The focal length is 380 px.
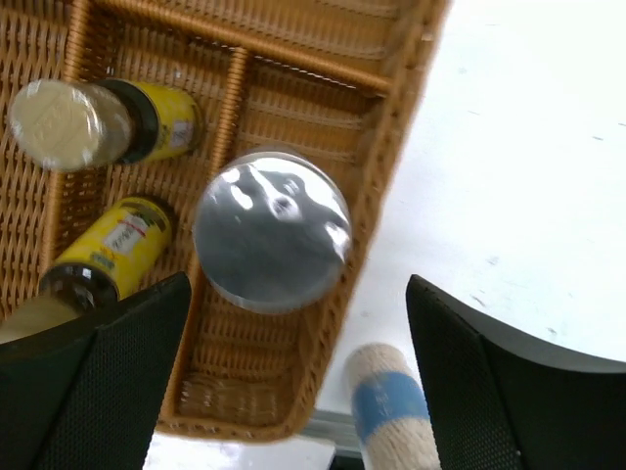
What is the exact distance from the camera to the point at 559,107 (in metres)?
0.289

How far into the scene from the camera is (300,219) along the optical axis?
0.138 meters

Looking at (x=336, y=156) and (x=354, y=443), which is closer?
(x=336, y=156)

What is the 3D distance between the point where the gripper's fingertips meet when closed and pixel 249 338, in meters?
0.187

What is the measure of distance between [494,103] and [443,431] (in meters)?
0.256

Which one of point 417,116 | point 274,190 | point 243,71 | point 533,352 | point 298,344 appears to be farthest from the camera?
point 298,344

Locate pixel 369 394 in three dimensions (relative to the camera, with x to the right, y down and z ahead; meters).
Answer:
(0.043, 0.117, 0.292)

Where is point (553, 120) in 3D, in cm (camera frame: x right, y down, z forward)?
(18.5, -9.2, 29.2)

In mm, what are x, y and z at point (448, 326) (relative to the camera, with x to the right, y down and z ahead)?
(37, 23, 104)

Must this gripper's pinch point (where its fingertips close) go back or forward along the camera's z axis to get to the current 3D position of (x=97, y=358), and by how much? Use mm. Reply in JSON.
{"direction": "back", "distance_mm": 63}

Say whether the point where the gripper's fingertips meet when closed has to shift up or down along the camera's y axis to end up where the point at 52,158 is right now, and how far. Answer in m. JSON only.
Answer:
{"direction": "up", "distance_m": 0.043}

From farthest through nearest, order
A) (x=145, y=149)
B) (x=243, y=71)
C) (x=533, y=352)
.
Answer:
(x=243, y=71)
(x=145, y=149)
(x=533, y=352)

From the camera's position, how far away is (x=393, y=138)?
227mm

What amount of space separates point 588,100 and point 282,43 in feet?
0.771

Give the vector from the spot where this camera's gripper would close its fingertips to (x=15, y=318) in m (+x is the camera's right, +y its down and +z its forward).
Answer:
(-0.111, 0.014, 0.000)

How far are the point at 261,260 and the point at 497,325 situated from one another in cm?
8.1

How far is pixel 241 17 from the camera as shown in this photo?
247mm

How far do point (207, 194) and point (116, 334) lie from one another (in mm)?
57

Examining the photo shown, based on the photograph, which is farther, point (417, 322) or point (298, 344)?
point (298, 344)

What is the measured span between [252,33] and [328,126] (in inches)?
3.08

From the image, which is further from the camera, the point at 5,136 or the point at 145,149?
the point at 5,136

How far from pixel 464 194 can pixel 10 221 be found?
13.50 inches

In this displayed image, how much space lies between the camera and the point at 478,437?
0.086 m

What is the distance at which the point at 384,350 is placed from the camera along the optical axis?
0.337m

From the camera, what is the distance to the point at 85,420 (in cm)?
8.3

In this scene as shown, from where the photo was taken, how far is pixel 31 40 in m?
0.241

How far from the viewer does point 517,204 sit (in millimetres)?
311
